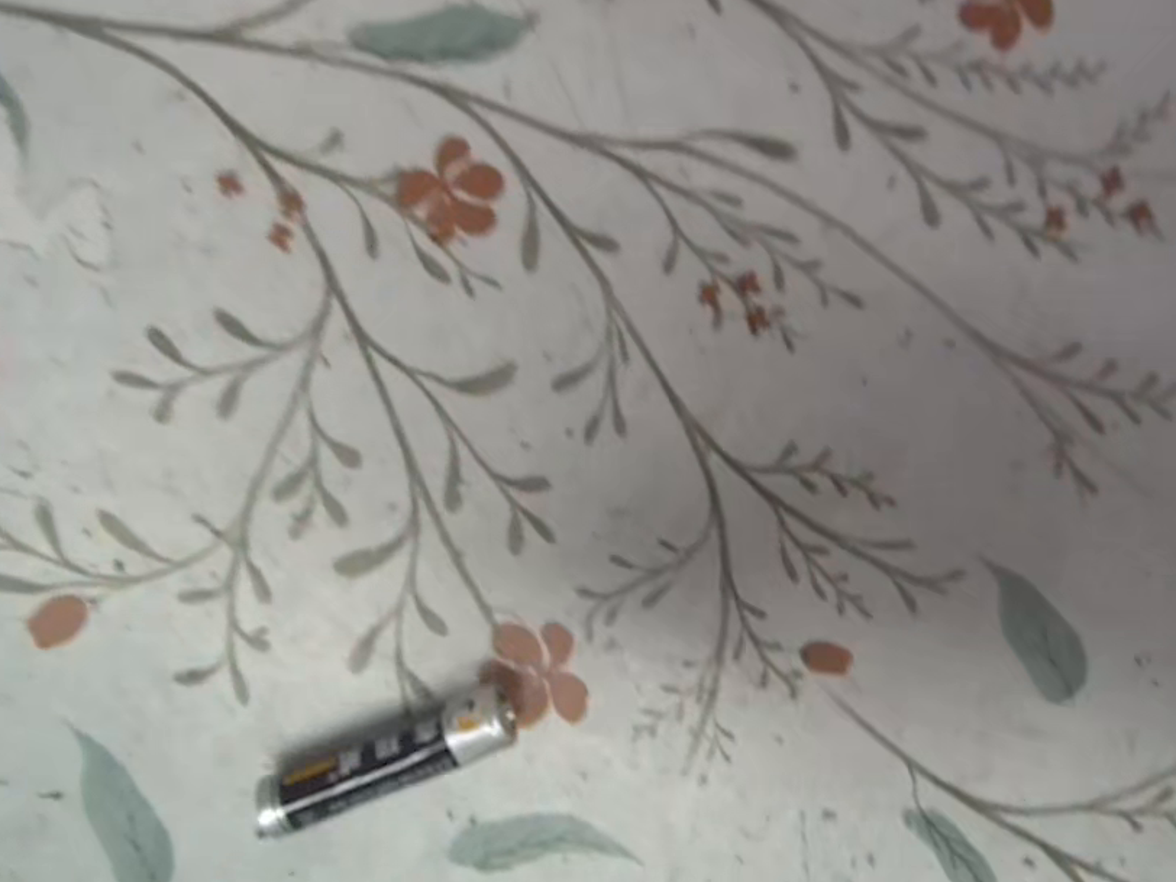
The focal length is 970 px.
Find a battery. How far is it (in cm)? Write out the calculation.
Location: (413, 749)
Endpoints: (257, 810), (510, 710)
Apparent span = √((510 − 257)² + (810 − 710)²) = 272 px
Actual span ≈ 4.5 cm
Distance = focal length × actual span ÷ apparent span = 970 × 4.5 ÷ 272 = 16.0 cm
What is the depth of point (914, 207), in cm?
15.1
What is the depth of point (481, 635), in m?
0.16
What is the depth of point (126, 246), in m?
0.15
